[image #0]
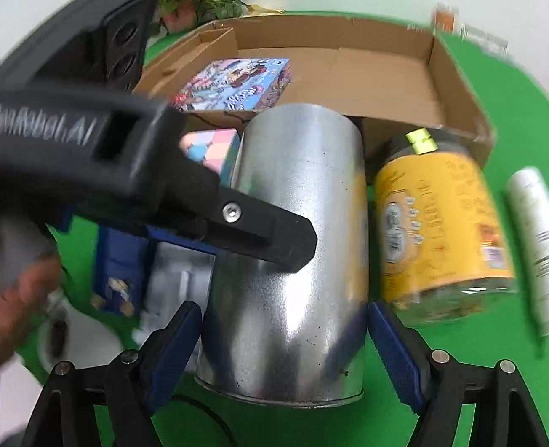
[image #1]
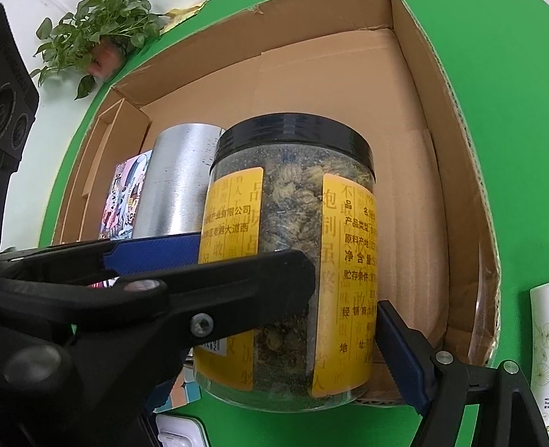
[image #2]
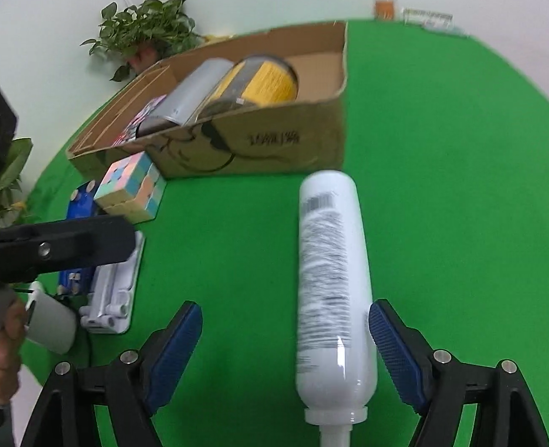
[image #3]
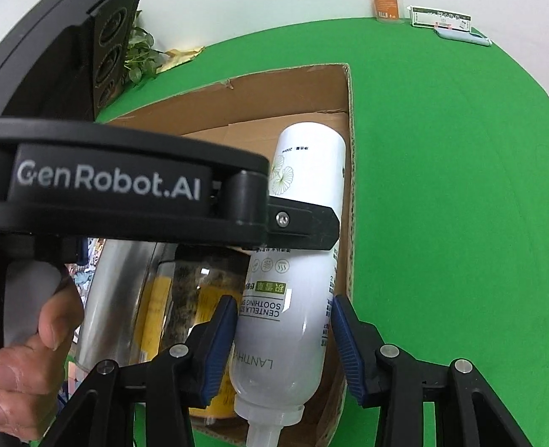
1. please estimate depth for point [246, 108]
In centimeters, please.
Estimated at 32.4 cm.
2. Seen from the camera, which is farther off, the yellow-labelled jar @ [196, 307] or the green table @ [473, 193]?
It's the green table.
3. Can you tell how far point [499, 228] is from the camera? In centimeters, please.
Its depth is about 18.9 cm.
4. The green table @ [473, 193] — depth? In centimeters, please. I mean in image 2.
About 20.6 cm from the camera.
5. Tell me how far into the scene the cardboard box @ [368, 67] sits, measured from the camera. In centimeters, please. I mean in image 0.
Approximately 35.5 cm.
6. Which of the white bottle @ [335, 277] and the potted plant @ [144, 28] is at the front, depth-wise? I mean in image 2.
Pretty sure it's the white bottle.
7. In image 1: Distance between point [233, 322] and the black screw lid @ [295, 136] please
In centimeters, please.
Estimated: 7.3 cm.
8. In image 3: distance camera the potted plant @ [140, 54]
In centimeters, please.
Around 67.8 cm.
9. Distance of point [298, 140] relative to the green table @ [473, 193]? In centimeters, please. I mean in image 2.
Looks like 18.9 cm.
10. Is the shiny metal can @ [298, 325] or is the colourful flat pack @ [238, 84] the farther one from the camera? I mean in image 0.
My answer is the colourful flat pack.
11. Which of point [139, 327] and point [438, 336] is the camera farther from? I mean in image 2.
Point [139, 327] sits farther back.
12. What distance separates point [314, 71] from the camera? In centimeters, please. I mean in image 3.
Estimated at 25.9 cm.
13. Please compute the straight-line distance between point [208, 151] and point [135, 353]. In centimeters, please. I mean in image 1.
Best guess: 15.0 cm.
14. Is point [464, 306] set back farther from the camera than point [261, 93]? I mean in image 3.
no
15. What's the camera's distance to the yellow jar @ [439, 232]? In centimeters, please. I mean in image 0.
The depth is 11.9 cm.
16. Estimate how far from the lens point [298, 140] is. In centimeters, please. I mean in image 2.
Roughly 24.3 cm from the viewpoint.
